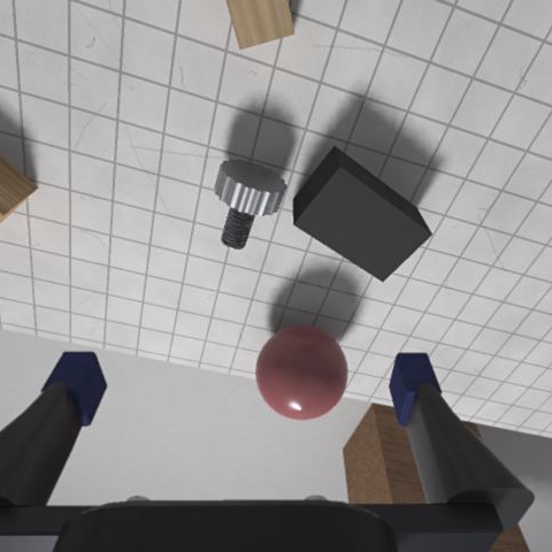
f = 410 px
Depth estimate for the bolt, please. 215 mm
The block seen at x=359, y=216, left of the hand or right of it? Right
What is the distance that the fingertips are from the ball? 143 mm
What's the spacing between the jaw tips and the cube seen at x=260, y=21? 150 mm
